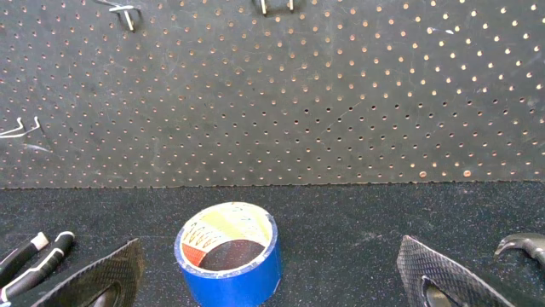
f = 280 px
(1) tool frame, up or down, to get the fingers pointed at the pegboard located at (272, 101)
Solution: down
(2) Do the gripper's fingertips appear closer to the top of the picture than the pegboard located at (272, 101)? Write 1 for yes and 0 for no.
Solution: 0
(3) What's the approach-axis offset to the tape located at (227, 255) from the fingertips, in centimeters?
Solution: around 13.2 centimeters
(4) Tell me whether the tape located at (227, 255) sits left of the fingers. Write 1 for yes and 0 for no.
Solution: 1
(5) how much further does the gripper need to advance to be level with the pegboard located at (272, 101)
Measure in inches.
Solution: around 9.8 inches
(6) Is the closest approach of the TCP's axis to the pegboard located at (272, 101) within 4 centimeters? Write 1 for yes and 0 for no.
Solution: 1
